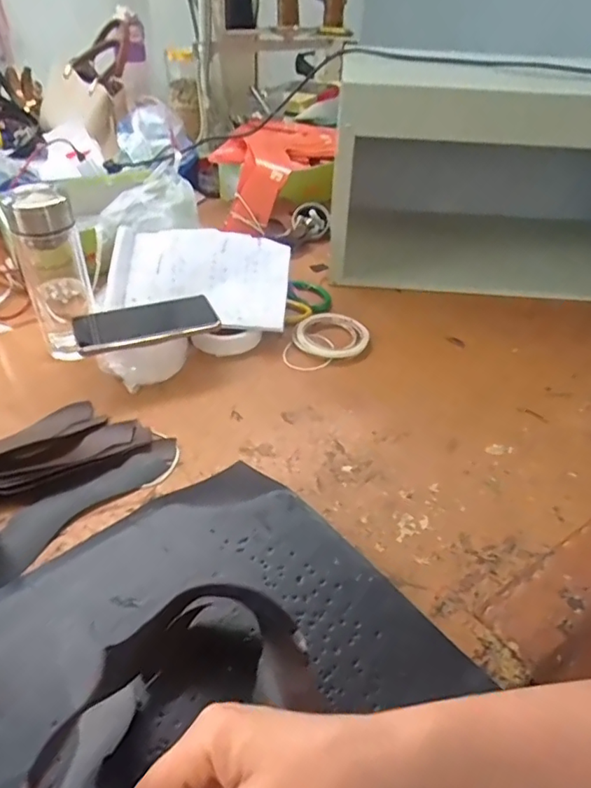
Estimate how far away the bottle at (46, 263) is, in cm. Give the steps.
Edges: (26, 186), (82, 359)
True span: about 21.4 cm
Span in the image = sqrt((82 - 26)^2 + (359 - 186)^2) = 182 px
Focal length: about 560 px
Distance from the camera = focal length * true span / span in the image = 560 * 21.4 / 182 = 65.8 cm
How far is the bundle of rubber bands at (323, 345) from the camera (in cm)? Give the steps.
Edges: (294, 327), (367, 346)
True span: about 10.0 cm
Span in the image = sqrt((367 - 294)^2 + (346 - 327)^2) = 75 px
Distance from the camera = focal length * true span / span in the image = 560 * 10.0 / 75 = 74.7 cm
